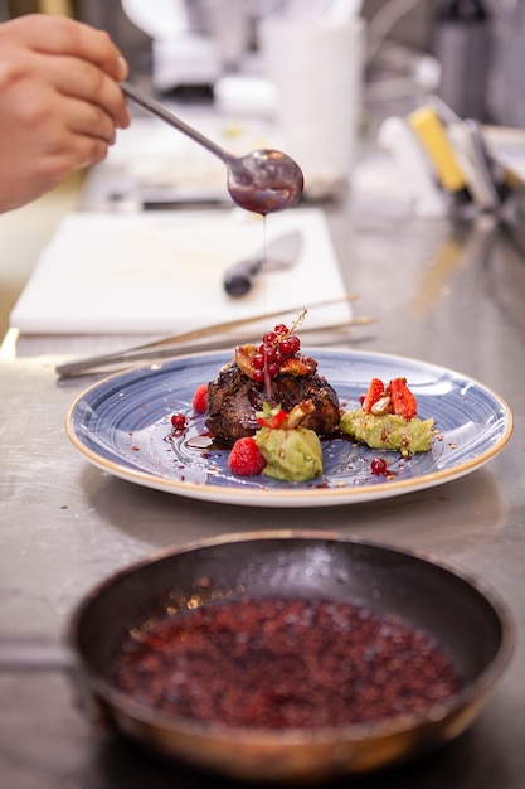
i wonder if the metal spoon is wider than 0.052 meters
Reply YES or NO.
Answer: NO
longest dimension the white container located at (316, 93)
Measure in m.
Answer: 0.206 meters
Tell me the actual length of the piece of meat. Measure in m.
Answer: 0.081 meters
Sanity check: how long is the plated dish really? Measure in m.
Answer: 0.272 meters
